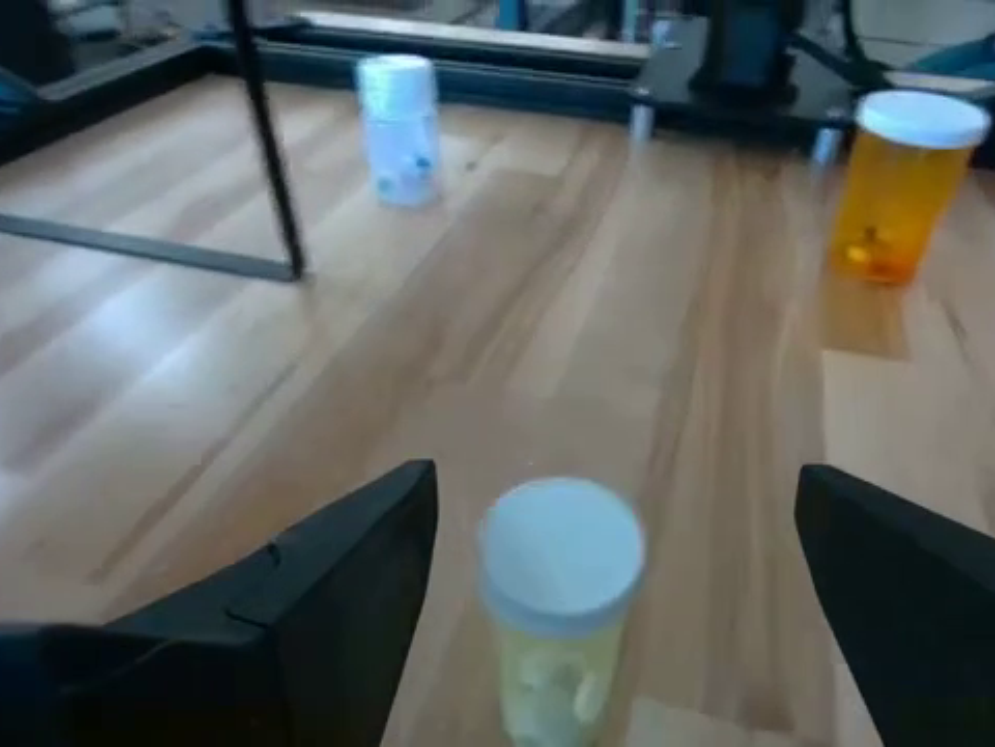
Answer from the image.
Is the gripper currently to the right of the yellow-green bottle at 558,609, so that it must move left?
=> Yes
